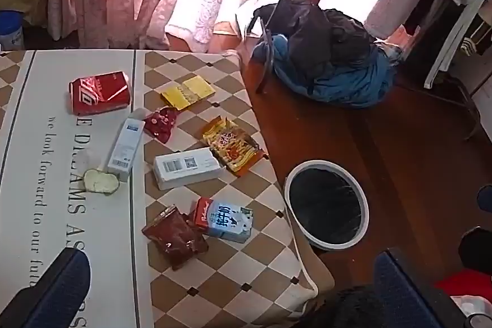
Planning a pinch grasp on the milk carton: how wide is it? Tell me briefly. Approximately 5.4 cm.
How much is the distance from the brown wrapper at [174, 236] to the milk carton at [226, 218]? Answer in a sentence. It comes to 8.3 cm.
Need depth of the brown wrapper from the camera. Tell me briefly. 49.1 cm or so.
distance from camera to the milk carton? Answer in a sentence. I'd estimate 51.6 cm.
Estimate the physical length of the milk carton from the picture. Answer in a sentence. That's around 9.5 cm.
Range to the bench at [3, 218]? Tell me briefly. About 43.4 cm from the camera.
